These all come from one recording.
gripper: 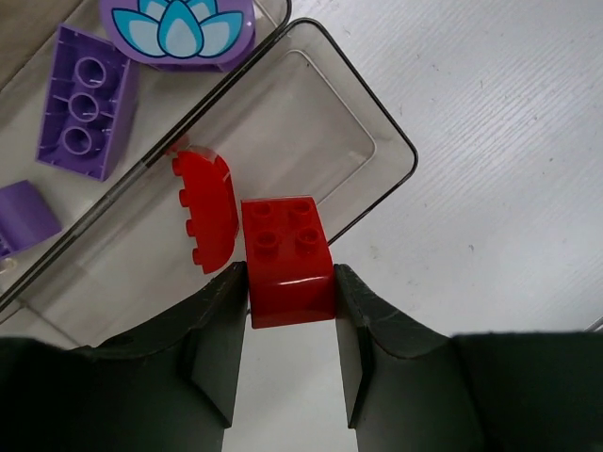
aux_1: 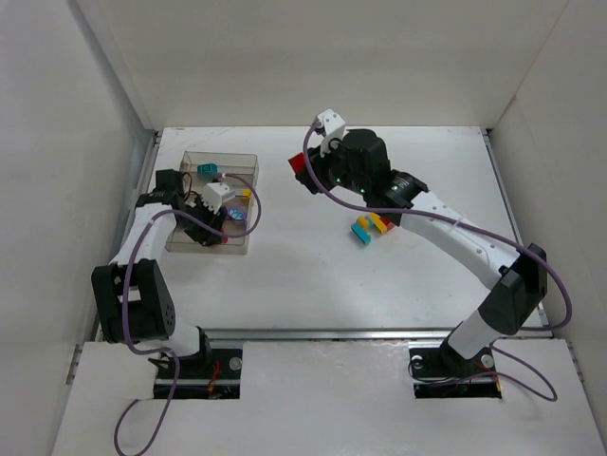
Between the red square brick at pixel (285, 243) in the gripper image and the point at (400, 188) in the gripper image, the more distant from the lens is the point at (400, 188) in the gripper image.
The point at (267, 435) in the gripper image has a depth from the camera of 26.9 cm.
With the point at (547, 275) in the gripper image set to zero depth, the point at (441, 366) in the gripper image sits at -21.0 cm.
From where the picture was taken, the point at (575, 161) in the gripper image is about 22.6 cm away.
